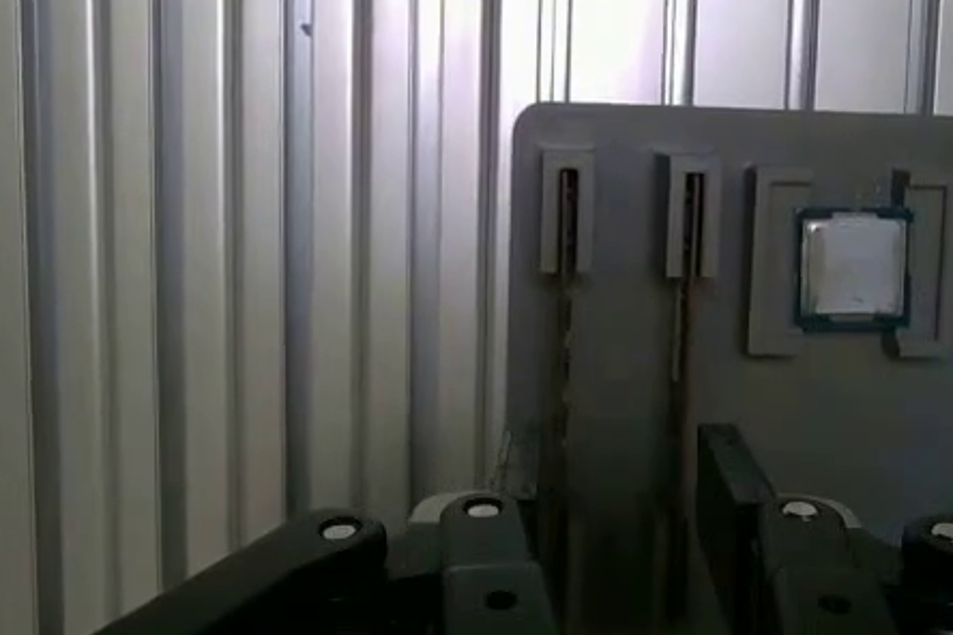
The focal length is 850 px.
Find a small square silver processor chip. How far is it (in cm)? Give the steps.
Location: (853, 252)
Endpoints: (853, 213), (853, 322)
Size in the image = 322 - 213 = 109 px
Physical size ≈ 3.4 cm
Distance from the camera = focal length × physical size / size in the image = 850 × 3.4 / 109 = 26.5 cm
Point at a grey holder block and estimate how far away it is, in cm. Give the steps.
Location: (782, 187)
Endpoints: (773, 354), (783, 165)
Size in the image = √((783 - 773)² + (354 - 165)²) = 189 px
Physical size ≈ 5.8 cm
Distance from the camera = focal length × physical size / size in the image = 850 × 5.8 / 189 = 26.1 cm
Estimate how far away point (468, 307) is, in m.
0.271
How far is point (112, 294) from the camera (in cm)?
26.6
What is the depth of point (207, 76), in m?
0.261
